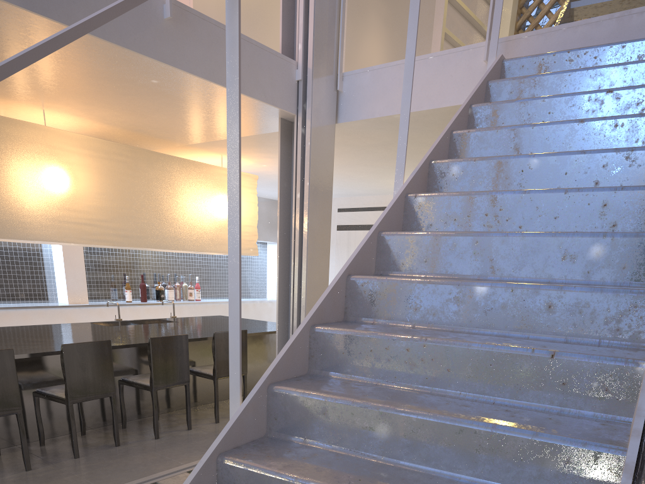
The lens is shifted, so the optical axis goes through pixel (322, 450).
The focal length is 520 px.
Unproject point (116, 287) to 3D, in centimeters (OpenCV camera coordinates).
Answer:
(-142, -113, 357)

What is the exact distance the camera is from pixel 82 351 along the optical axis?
71.7 inches

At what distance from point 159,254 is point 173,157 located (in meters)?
1.42

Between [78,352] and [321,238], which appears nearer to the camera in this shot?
[78,352]

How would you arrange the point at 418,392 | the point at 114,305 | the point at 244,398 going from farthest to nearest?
1. the point at 114,305
2. the point at 244,398
3. the point at 418,392

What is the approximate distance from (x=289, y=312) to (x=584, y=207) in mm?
1434

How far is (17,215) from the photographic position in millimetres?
1981

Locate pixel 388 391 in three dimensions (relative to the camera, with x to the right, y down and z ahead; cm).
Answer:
(11, -9, 83)

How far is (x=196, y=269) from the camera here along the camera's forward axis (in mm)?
4058

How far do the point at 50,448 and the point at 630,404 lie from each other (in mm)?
1947

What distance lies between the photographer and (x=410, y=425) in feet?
2.40

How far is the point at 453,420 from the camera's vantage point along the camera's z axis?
701 millimetres

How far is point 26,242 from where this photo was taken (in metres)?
2.42

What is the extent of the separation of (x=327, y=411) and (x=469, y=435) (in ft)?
0.72

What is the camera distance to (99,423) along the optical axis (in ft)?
7.38

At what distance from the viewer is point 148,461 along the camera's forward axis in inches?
74.7

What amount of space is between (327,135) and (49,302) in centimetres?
216

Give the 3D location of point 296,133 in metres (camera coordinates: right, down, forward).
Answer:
(-0.10, -1.18, 1.94)

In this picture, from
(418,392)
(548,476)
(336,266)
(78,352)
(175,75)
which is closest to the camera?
(548,476)

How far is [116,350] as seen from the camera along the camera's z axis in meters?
2.23

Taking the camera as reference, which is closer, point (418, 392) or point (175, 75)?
point (418, 392)

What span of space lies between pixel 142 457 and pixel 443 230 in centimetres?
133
